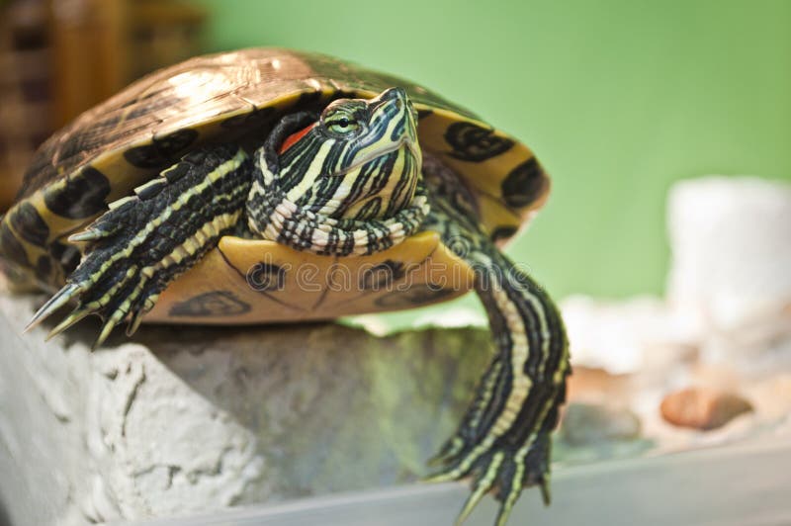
Input: How long is the brown blurred object @ (702, 407) in reality?
Output: around 3.2 cm
Input: What's the camera's distance to the brown blurred object @ (702, 407)?
Output: around 39.5 cm
